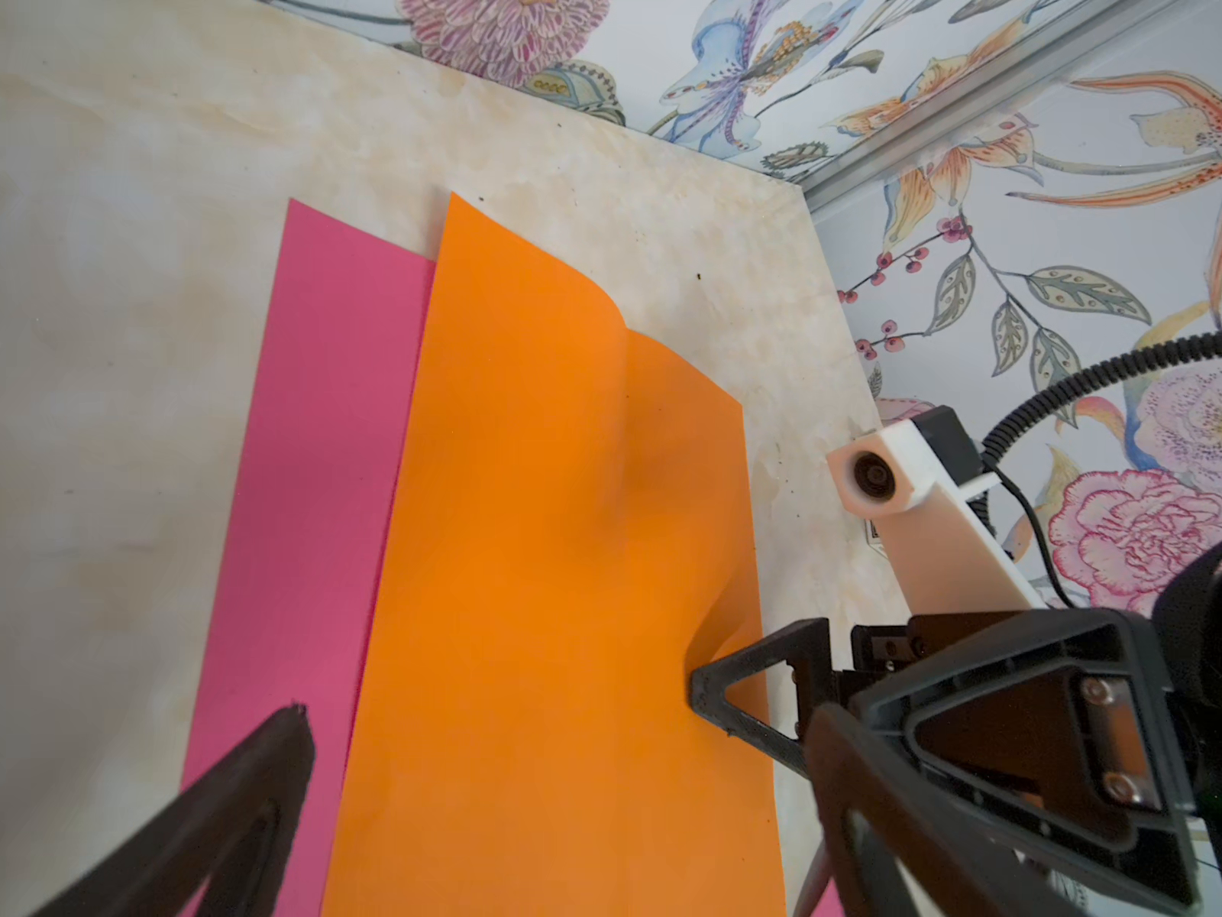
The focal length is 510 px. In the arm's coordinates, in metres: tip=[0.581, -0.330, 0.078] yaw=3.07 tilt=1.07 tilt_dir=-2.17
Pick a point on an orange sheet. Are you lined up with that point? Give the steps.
Orange sheet: at (545, 788)
Spot straight below the gripper: (410, 718)
Error right in the image ≈ 0.048 m
Error up in the image ≈ -0.021 m
Image right, in the arm's axes = (cos(yaw), sin(yaw)) = (cos(3.07), sin(3.07)) = (-0.997, 0.072)
Image up, in the arm's axes = (-sin(yaw), cos(yaw)) = (-0.072, -0.997)
Move = error right · image right + error up · image up = 0.048 · (-0.997, 0.072) + (-0.021) · (-0.072, -0.997) = (-0.046, 0.024) m
Goal = tip + move = (0.581, -0.330) + (-0.046, 0.024) = (0.535, -0.306) m
Distance to move = √((-0.046)² + 0.024²) = 0.052 m
Lined up (within 0.02 m)? 0.052 ≥ 0.02, so no
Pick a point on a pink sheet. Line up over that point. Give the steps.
Pink sheet: at (351, 288)
Spot straight below the gripper: (410, 718)
Error right in the image ≈ -0.033 m
Error up in the image ≈ 0.112 m
Image right, in the arm's axes = (cos(yaw), sin(yaw)) = (cos(3.07), sin(3.07)) = (-0.997, 0.072)
Image up, in the arm's axes = (-sin(yaw), cos(yaw)) = (-0.072, -0.997)
Move = error right · image right + error up · image up = -0.033 · (-0.997, 0.072) + 0.112 · (-0.072, -0.997) = (0.025, -0.114) m
Goal = tip + move = (0.581, -0.330) + (0.025, -0.114) = (0.606, -0.444) m
Distance to move = √(0.025² + (-0.114)²) = 0.117 m
Lined up before moving (within 0.02 m)? 0.117 ≥ 0.02, so no
